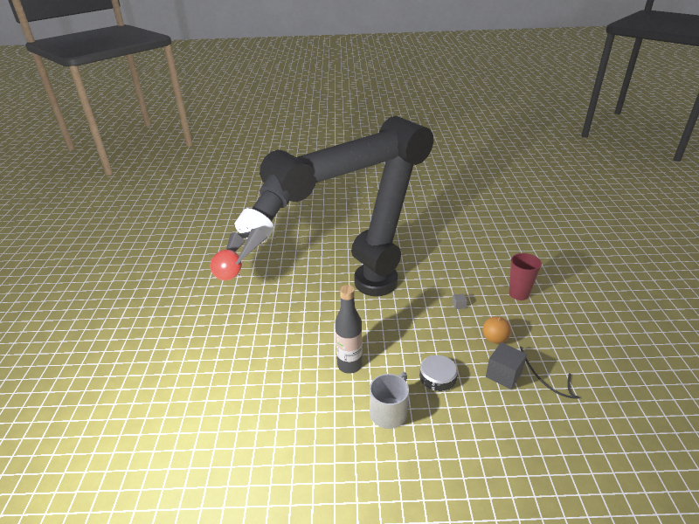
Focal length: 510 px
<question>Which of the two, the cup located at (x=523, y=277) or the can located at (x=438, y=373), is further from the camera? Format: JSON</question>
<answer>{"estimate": "cup"}</answer>
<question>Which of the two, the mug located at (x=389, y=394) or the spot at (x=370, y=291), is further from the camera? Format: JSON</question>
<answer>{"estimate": "spot at (x=370, y=291)"}</answer>
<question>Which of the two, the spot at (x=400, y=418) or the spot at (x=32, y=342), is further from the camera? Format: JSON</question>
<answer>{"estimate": "spot at (x=32, y=342)"}</answer>
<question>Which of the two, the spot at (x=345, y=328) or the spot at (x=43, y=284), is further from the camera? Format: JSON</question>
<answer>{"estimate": "spot at (x=43, y=284)"}</answer>
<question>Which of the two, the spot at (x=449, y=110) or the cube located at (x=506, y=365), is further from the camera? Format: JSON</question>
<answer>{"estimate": "spot at (x=449, y=110)"}</answer>
